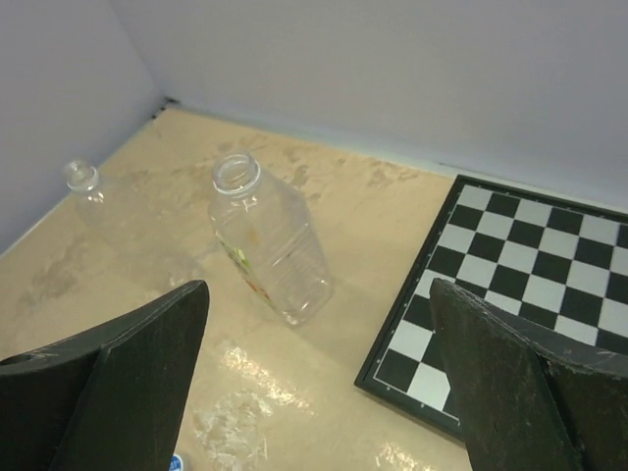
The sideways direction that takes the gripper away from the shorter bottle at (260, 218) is right.
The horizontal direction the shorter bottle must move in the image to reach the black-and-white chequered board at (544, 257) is right.
